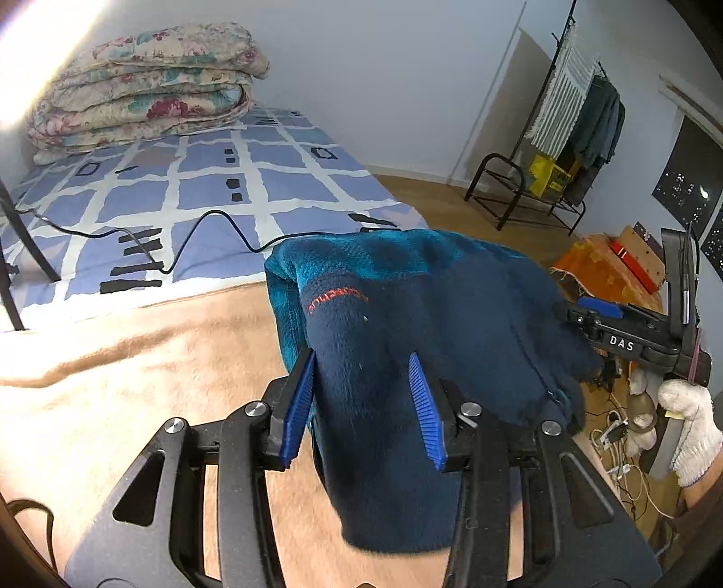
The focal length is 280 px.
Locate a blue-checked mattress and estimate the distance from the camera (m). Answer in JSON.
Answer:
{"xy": [217, 181], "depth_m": 0.430}

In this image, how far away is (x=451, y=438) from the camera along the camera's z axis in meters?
0.07

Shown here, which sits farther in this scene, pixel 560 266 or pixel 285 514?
pixel 560 266

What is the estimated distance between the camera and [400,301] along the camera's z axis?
16.9 cm

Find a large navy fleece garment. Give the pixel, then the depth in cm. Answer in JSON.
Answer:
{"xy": [434, 317], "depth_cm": 17.6}

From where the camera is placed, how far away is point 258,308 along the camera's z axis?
0.24 metres

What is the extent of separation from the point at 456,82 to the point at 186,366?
180.5cm

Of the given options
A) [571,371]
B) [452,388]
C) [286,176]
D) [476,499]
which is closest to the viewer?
[476,499]

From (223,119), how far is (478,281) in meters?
0.77

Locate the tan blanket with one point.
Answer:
[113, 362]

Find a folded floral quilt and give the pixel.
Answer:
[145, 86]

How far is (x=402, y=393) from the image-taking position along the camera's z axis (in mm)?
125

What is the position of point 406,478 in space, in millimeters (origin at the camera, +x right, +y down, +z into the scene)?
(20, 84, 100)

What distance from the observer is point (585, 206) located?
2059mm

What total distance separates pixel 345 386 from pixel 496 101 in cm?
207.8

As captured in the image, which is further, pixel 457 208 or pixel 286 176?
pixel 457 208

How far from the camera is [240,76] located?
516mm

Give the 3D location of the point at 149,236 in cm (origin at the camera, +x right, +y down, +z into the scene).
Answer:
(-28.9, -7.0, 29.4)

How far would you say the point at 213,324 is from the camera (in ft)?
0.71

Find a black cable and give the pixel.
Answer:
[190, 233]

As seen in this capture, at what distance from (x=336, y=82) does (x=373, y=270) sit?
4.234ft

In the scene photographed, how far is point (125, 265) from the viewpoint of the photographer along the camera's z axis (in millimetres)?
250
